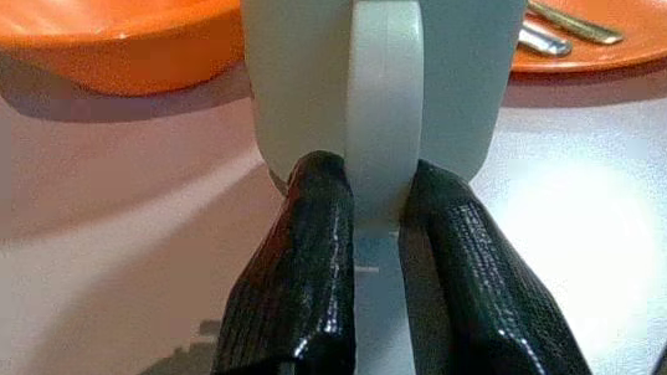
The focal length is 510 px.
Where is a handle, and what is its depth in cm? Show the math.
Pixel: (385, 52)
Endpoints: (346, 100), (421, 102)
Size in the image = sqrt((421 - 346)^2 + (102 - 100)^2) = 75 px
Real size: about 1.2 cm
Depth = focal length * real size / size in the image = 510 * 1.2 / 75 = 8.2 cm
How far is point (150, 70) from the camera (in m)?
0.205
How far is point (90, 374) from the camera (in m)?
0.129
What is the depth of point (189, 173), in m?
0.187
